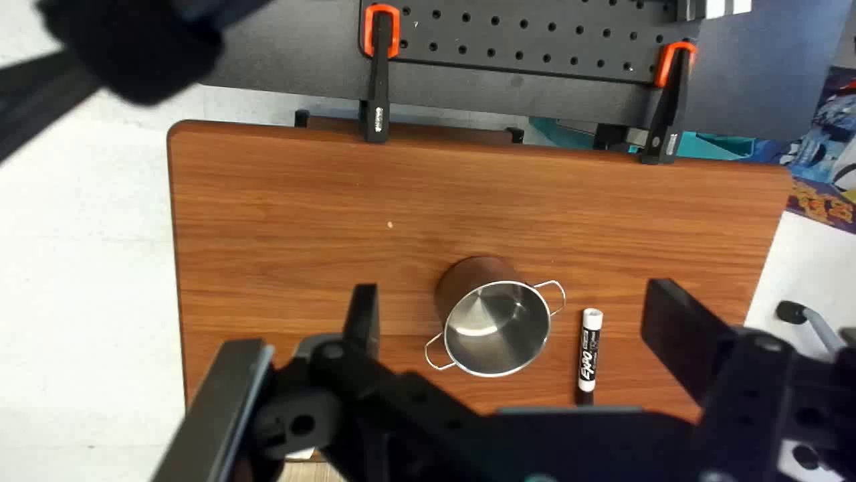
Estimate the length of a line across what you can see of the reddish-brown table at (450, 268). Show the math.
Real size ≈ 59.8 cm
Endpoints: (175, 260), (758, 277)
Size in pixels = √((758 - 175)² + (277 - 260)²) = 583 px
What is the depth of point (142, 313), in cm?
127.6
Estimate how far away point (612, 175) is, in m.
0.47
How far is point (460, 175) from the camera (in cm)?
45.3
